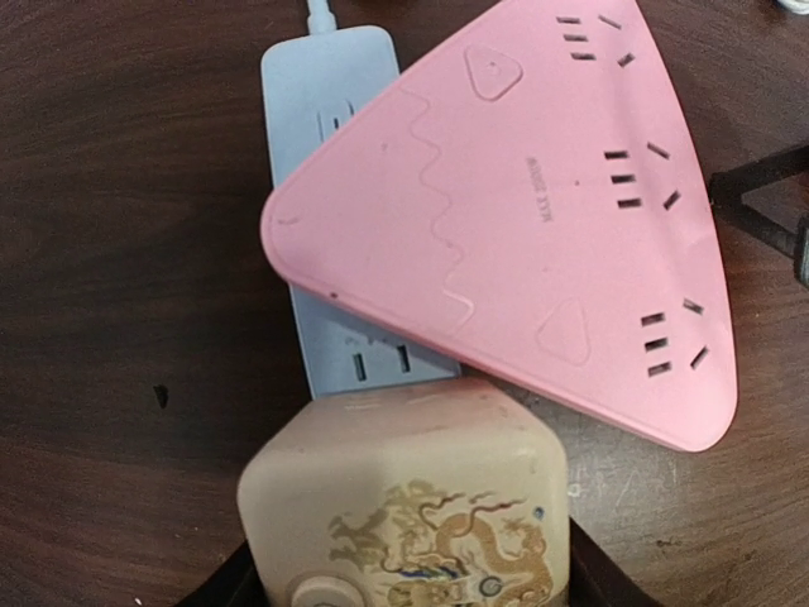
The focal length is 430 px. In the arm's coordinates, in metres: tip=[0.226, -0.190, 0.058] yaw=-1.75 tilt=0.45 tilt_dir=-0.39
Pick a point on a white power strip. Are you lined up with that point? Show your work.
White power strip: at (321, 76)
Spot straight below the gripper: (404, 464)
Offset right in the image: about -0.030 m
Offset up in the image: about 0.129 m
Image right, in the arm's axes = (cos(yaw), sin(yaw)) = (cos(-1.75), sin(-1.75)) = (-0.178, -0.984)
Image up, in the arm's axes = (-sin(yaw), cos(yaw)) = (0.984, -0.178)
Move = offset right * image right + offset up * image up = -0.030 * (-0.178, -0.984) + 0.129 * (0.984, -0.178) = (0.132, 0.007) m
Target = tip + move = (0.226, -0.190) + (0.132, 0.007) = (0.358, -0.183) m
Distance to move = sqrt(0.132^2 + 0.007^2) = 0.132 m
Lined up (within 0.02 m)? 0.132 >= 0.02, so no
